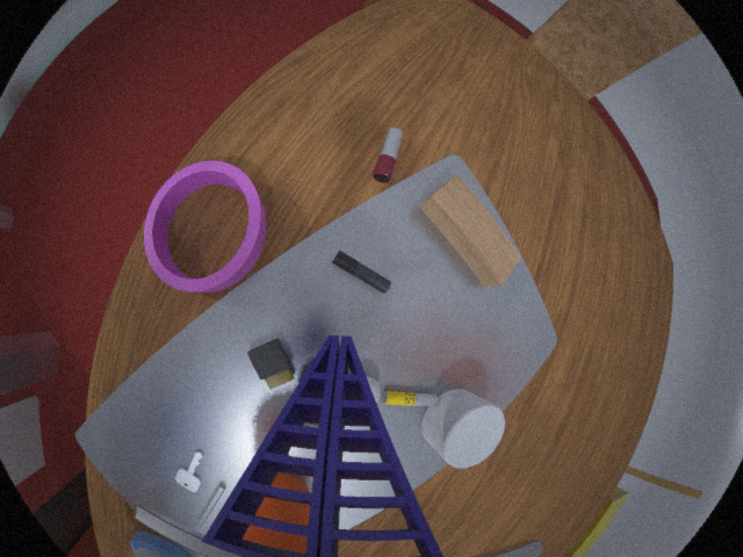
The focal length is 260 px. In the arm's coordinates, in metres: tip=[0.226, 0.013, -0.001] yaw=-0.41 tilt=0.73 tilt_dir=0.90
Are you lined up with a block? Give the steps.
Block: at (471, 231)
Where the gripper would land, going straight down: (328, 327)
Gap right in the picture ≈ 0.105 m
Gap up in the picture ≈ 0.075 m
Picture right, in the arm's axes = (cos(yaw), sin(yaw)) = (cos(-0.41), sin(-0.41)) = (0.917, -0.399)
Picture up, in the arm's axes = (-sin(yaw), cos(yaw)) = (0.399, 0.917)
Move = gap right · picture right + gap up · picture up = 0.105 · (0.917, -0.399) + 0.075 · (0.399, 0.917) = (0.126, 0.027) m
New position = tip + move = (0.226, 0.013) + (0.126, 0.027) = (0.352, 0.040) m
Length of the move = √(0.126² + 0.027²) = 0.129 m
Lined up (within 0.02 m)? 0.129 ≥ 0.02, so no
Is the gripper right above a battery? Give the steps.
Battery: at (361, 272)
Where the gripper would land, going straight down: (328, 327)
Gap right in the picture ≈ 0.021 m
Gap up in the picture ≈ 0.041 m
Picture right, in the arm's axes = (cos(yaw), sin(yaw)) = (cos(-0.41), sin(-0.41)) = (0.917, -0.399)
Picture up, in the arm's axes = (-sin(yaw), cos(yaw)) = (0.399, 0.917)
Move = gap right · picture right + gap up · picture up = 0.021 · (0.917, -0.399) + 0.041 · (0.399, 0.917) = (0.036, 0.029) m
New position = tip + move = (0.226, 0.013) + (0.036, 0.029) = (0.262, 0.042) m
Length of the move = √(0.036² + 0.029²) = 0.046 m
Lined up (within 0.02 m)? 0.046 ≥ 0.02, so no
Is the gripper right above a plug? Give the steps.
Plug: at (272, 363)
Where the gripper would land, going straight down: (328, 327)
Gap right in the picture ≈ -0.039 m
Gap up in the picture ≈ -0.025 m
Picture right, in the arm's axes = (cos(yaw), sin(yaw)) = (cos(-0.41), sin(-0.41)) = (0.917, -0.399)
Picture up, in the arm's axes = (-sin(yaw), cos(yaw)) = (0.399, 0.917)
Move = gap right · picture right + gap up · picture up = -0.039 · (0.917, -0.399) + (-0.025) · (0.399, 0.917) = (-0.046, -0.007) m
New position = tip + move = (0.226, 0.013) + (-0.046, -0.007) = (0.180, 0.006) m
Length of the move = √((-0.046)² + (-0.007)²) = 0.047 m
Lined up (within 0.02 m)? 0.047 ≥ 0.02, so no
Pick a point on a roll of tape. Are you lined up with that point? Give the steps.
Roll of tape: at (171, 204)
Where the gripper would land, going straight down: (328, 327)
Gap right in the picture ≈ -0.128 m
Gap up in the picture ≈ 0.085 m
Picture right, in the arm's axes = (cos(yaw), sin(yaw)) = (cos(-0.41), sin(-0.41)) = (0.917, -0.399)
Picture up, in the arm's axes = (-sin(yaw), cos(yaw)) = (0.399, 0.917)
Move = gap right · picture right + gap up · picture up = -0.128 · (0.917, -0.399) + 0.085 · (0.399, 0.917) = (-0.083, 0.129) m
New position = tip + move = (0.226, 0.013) + (-0.083, 0.129) = (0.143, 0.142) m
Length of the move = √((-0.083)² + 0.129²) = 0.153 m
Lined up (within 0.02 m)? 0.153 ≥ 0.02, so no
